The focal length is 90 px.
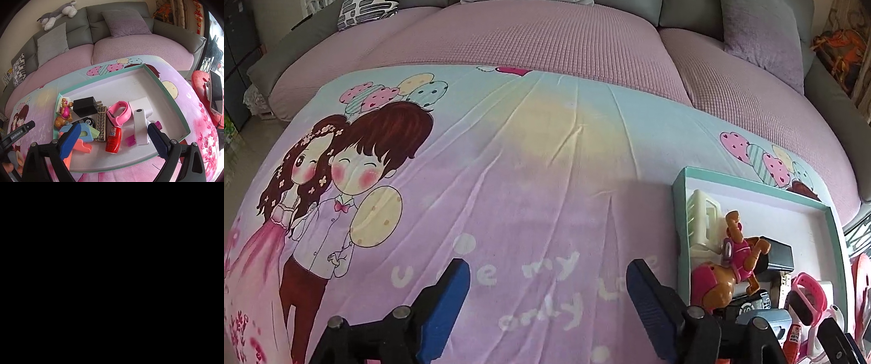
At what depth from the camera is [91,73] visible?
1.032 ft

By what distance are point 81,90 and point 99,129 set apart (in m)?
0.14

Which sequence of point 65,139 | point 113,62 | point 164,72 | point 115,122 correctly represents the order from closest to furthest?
1. point 65,139
2. point 115,122
3. point 164,72
4. point 113,62

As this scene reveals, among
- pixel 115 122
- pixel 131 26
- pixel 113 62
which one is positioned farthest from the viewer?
pixel 131 26

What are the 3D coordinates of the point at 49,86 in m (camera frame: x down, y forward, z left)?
(-0.061, 0.333, 0.315)

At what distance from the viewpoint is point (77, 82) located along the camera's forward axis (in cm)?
30.1

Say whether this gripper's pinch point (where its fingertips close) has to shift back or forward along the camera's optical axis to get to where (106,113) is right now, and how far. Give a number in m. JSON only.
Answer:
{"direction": "forward", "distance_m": 0.041}

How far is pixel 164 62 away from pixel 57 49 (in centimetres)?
87.1

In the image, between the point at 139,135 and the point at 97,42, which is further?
the point at 97,42

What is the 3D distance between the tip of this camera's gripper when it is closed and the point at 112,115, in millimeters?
33

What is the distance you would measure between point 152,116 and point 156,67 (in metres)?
0.19

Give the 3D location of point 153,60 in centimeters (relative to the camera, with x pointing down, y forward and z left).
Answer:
(-16.6, 31.2, -17.3)

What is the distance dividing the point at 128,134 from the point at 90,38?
945mm

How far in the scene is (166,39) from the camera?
0.51 meters

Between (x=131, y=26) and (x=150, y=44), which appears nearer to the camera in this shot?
(x=150, y=44)

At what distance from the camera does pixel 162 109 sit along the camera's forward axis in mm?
179

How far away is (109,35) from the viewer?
685 mm

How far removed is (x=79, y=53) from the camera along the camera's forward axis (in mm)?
538

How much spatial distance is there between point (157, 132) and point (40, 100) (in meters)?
0.43

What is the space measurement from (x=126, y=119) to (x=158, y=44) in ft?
1.82

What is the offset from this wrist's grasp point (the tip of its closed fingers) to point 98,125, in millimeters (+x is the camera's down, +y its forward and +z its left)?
(19, 43, 33)

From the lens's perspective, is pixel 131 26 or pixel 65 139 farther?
pixel 131 26

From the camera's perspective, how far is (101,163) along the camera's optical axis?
13.8cm

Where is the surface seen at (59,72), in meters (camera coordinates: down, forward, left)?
(-0.154, 0.416, 0.315)

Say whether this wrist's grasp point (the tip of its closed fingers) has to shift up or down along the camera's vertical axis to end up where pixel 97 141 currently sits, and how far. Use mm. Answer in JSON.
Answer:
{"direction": "down", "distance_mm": 48}

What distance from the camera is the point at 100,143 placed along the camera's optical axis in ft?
0.54

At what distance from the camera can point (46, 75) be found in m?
0.44
